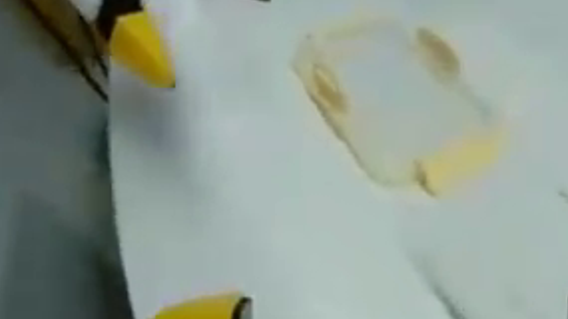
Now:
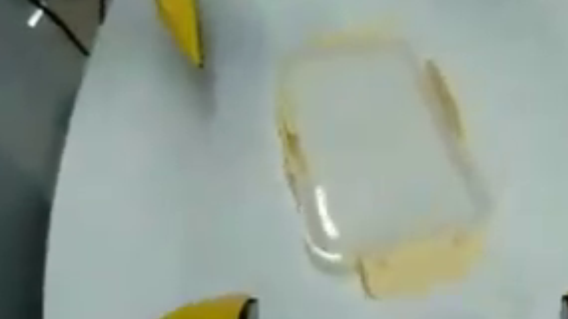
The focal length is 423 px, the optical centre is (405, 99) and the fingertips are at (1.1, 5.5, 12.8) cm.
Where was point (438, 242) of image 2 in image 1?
[470, 145]
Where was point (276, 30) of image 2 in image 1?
[275, 46]
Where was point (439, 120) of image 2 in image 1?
[439, 68]
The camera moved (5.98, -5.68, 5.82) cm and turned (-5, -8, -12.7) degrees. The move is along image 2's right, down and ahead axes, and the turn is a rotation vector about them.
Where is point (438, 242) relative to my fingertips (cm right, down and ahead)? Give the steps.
Same point in image 1: (470, 145)
Lens distortion: small
Corrected for the turn = (470, 145) rotated by (5, 8, 12.7) degrees = (523, 129)
Shift in y = 129 - 242 = -113 px
Pixels from centre = 129 - 99 = 30 px
Depth = (focal length * move down - pixels from centre * move ahead) / shift = (423 * (-5.68) - 30 * 5.82) / (-113) = (-2402.64 - 174.6) / (-113) = -2577.24 / (-113) = 22.8 cm
Right of the camera: about 1.8 cm
Down from the camera: about 8.1 cm
Offset = (right, down, depth) - fingertips = (1.8, 8.1, 22.8) - (1.1, 5.5, 12.8) = (0.7, 2.6, 10.0) cm
Between the fingers? no
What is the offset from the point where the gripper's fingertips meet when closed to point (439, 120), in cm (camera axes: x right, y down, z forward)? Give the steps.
Same point in image 1: (439, 68)
Lens distortion: small
Corrected for the turn = (439, 68) rotated by (5, 8, 12.7) degrees = (510, 45)
Shift in y = 45 - 120 = -75 px
Pixels from centre = 45 - 99 = -54 px
Depth = (focal length * move down - pixels from centre * move ahead) / shift = (423 * (-5.68) - (-54) * 5.82) / (-75) = (-2402.64 - (-314.28)) / (-75) = -2088.36 / (-75) = 27.8 cm
Right of the camera = (x - centre x) * depth / focal length = (439 - 405) * 27.8 / 423 = 2.2 cm
Down from the camera = (y - centre y) * depth / focal length = (120 - 99) * 27.8 / 423 = 1.4 cm
Offset = (right, down, depth) - fingertips = (2.2, 1.4, 27.8) - (1.1, 5.5, 12.8) = (1.1, -4.1, 15.0) cm
Between the fingers? no
